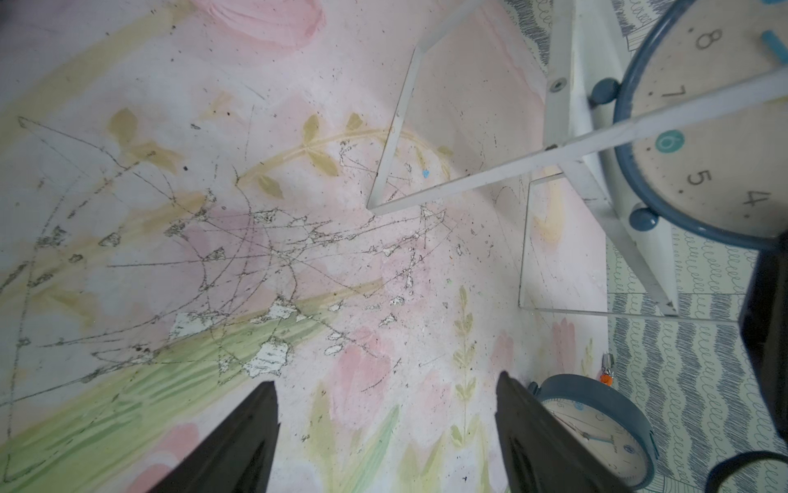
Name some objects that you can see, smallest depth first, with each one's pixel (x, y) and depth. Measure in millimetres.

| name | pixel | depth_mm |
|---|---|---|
| white metal stand | [587, 47] | 164 |
| blue alarm clock | [610, 426] | 309 |
| orange keychain | [606, 377] | 572 |

